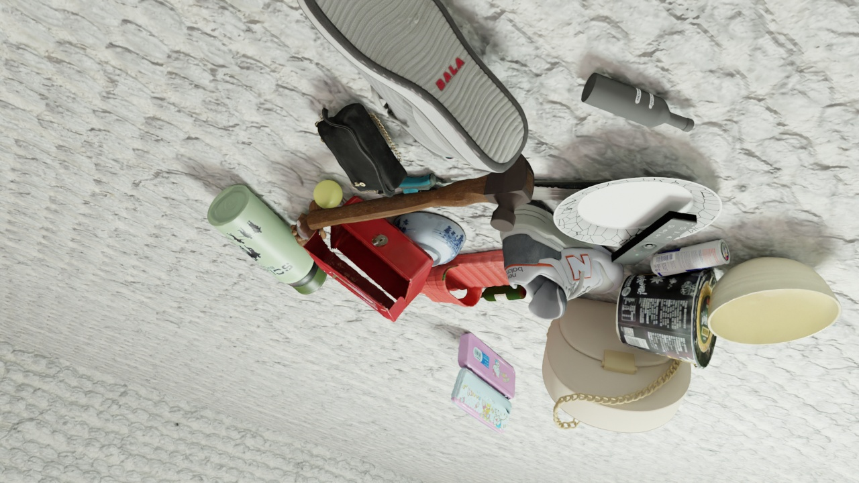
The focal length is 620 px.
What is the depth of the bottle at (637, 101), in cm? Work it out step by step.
Edge pixels: (583, 86), (693, 127)
Real size across the view ≈ 11.4 cm
Size in the image = sqrt((693 - 583)^2 + (127 - 86)^2) = 117 px
Distance from the camera = focal length * real size / size in the image = 620 * 11.4 / 117 = 60.4 cm
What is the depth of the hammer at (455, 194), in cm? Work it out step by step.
Edge pixels: (307, 233), (533, 173)
Real size across the view ≈ 28.6 cm
Size in the image = sqrt((533 - 307)^2 + (233 - 173)^2) = 234 px
Distance from the camera = focal length * real size / size in the image = 620 * 28.6 / 234 = 75.8 cm
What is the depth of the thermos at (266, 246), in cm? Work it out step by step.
Edge pixels: (216, 196), (322, 285)
Real size across the view ≈ 22.2 cm
Size in the image = sqrt((322 - 216)^2 + (285 - 196)^2) = 138 px
Distance from the camera = focal length * real size / size in the image = 620 * 22.2 / 138 = 99.7 cm
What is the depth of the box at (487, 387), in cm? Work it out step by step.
Edge pixels: (464, 333), (501, 431)
Real size across the view ≈ 21.4 cm
Size in the image = sqrt((501 - 464)^2 + (431 - 333)^2) = 105 px
Distance from the camera = focal length * real size / size in the image = 620 * 21.4 / 105 = 126.4 cm
